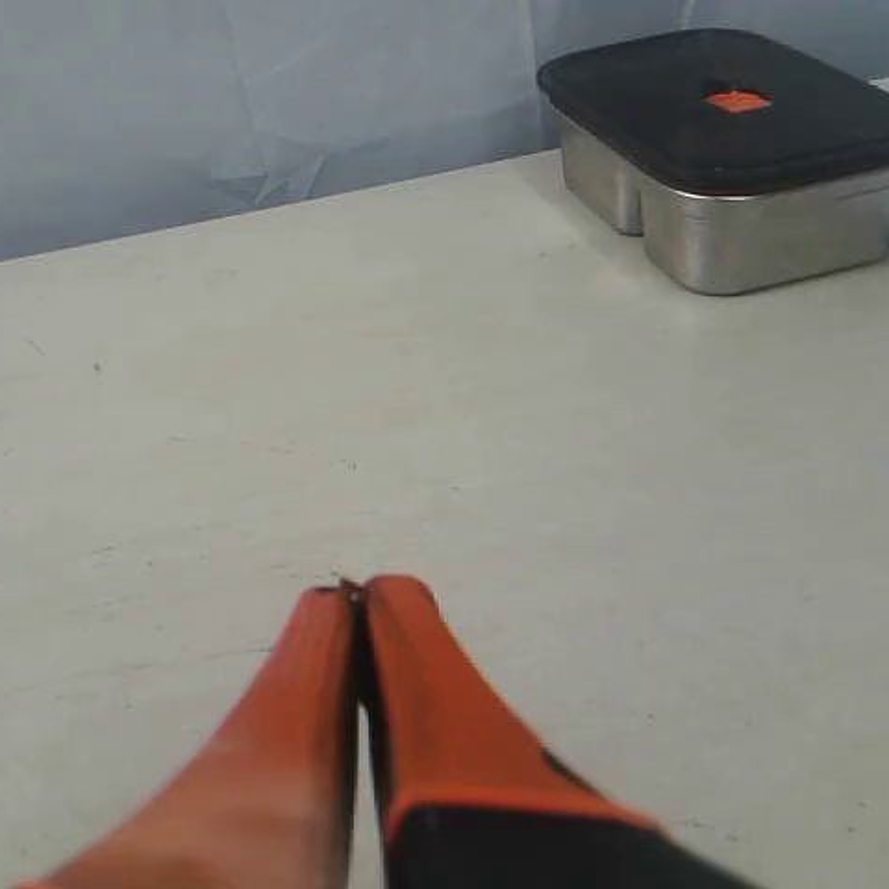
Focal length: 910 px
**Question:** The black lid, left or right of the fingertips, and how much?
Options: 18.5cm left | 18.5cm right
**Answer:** 18.5cm right

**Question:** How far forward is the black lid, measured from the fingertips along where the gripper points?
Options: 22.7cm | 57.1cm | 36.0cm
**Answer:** 36.0cm

